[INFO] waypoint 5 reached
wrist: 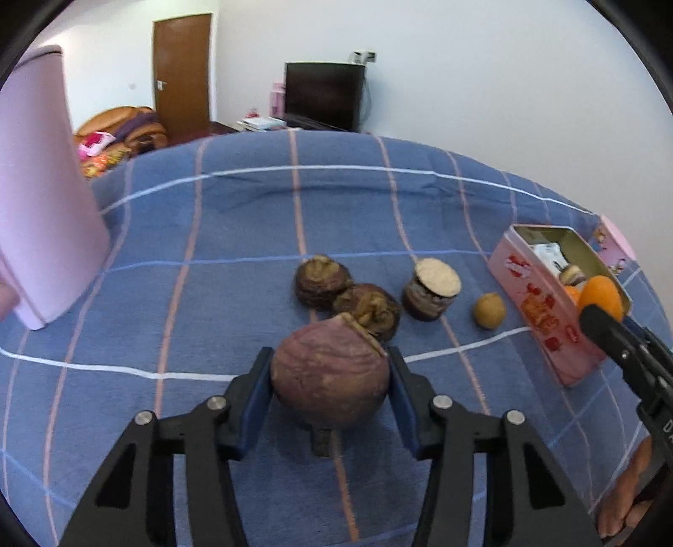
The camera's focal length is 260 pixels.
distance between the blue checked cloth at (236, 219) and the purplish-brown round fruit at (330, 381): 17 centimeters
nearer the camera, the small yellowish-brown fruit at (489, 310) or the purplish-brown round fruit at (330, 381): the purplish-brown round fruit
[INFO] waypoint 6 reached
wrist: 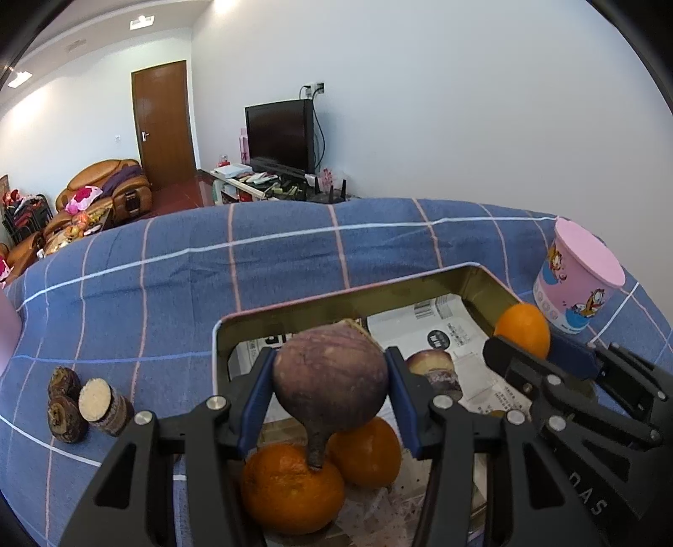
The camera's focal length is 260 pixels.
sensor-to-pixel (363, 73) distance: 93 centimeters
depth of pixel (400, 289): 18 centimeters
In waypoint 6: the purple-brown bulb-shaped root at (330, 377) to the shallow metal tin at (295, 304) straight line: 7 centimeters
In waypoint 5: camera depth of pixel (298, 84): 137 centimeters
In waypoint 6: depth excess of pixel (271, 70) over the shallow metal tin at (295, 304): 120 centimeters
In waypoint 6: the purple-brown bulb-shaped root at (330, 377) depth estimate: 9 centimeters
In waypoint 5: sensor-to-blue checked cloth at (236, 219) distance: 20 centimeters
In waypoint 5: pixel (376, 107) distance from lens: 122 centimeters
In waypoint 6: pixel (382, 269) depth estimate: 21 centimeters
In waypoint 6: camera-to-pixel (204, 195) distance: 277 centimeters
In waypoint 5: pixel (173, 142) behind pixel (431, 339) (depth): 251 centimeters
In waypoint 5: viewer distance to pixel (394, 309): 14 centimeters
